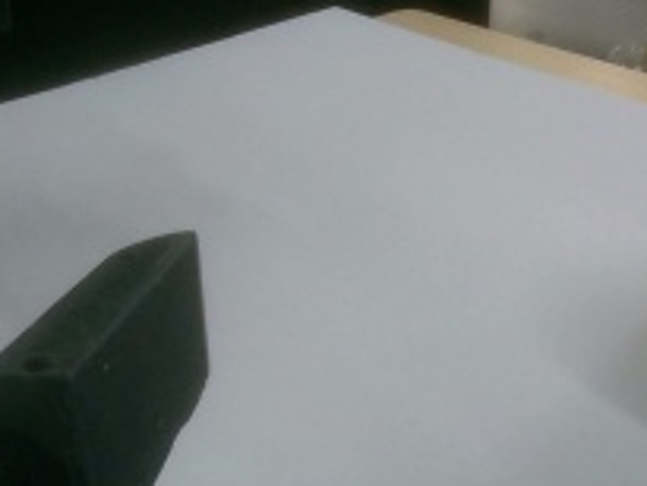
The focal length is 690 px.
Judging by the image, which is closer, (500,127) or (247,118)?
(500,127)

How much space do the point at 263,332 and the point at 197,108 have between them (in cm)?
24.7

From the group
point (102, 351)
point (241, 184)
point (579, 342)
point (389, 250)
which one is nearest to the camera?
point (102, 351)

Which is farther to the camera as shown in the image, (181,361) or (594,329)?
(594,329)

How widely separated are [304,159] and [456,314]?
167mm

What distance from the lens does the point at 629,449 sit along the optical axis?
0.738 feet

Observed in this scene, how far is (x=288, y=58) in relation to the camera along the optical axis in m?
0.559

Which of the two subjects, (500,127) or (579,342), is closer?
(579,342)

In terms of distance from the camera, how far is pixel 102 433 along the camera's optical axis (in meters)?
0.073

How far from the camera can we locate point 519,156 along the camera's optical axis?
15.60 inches

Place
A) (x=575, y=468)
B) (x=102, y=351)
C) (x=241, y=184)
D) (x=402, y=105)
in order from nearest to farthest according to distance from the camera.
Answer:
(x=102, y=351), (x=575, y=468), (x=241, y=184), (x=402, y=105)

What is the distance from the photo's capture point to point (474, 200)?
36.3 cm

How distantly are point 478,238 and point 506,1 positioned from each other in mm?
2569

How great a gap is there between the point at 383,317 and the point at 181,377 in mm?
209

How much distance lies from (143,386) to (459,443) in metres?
0.178

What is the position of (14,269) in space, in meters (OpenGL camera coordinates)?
(-0.151, -0.013, -0.355)

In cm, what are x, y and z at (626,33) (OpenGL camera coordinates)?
(104.7, 72.5, -224.2)

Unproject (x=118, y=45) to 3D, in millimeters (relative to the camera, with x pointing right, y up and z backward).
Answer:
(-329, 322, -1145)

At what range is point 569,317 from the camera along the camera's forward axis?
0.281 metres

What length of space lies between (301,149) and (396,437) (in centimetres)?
23.0

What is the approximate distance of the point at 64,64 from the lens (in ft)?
3.643

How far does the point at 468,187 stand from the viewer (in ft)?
1.225

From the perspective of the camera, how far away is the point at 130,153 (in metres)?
0.449
